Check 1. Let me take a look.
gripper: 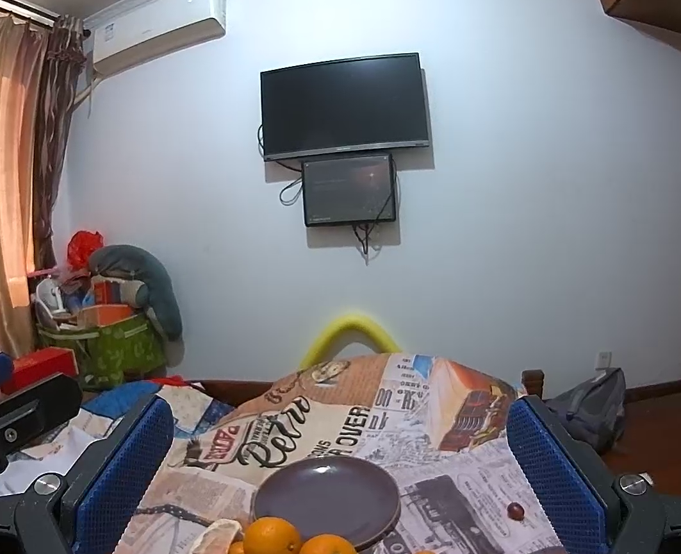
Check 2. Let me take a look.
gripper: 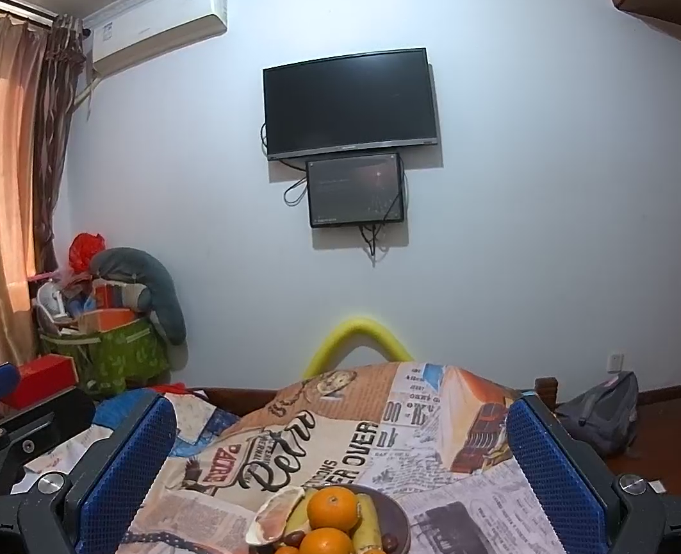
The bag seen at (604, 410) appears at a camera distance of 1.26 meters.
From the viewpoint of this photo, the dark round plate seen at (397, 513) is 0.45 meters away.
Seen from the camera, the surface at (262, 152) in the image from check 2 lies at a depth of 1.72 meters.
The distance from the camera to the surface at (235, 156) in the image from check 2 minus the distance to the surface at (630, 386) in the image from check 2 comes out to 0.45 meters.
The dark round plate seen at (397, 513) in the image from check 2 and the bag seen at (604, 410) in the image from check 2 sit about 1.29 meters from each other.
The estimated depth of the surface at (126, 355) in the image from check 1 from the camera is 1.62 meters.
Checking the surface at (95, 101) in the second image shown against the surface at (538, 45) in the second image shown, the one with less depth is the surface at (538, 45) in the second image shown.
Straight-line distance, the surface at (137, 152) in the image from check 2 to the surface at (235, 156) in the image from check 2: 0.61 meters.
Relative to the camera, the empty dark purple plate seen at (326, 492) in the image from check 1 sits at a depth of 0.50 meters.
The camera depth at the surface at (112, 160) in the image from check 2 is 1.88 meters.
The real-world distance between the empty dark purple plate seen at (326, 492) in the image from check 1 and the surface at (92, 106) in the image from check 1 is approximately 2.44 meters.
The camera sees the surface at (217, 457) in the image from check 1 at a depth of 0.59 meters.
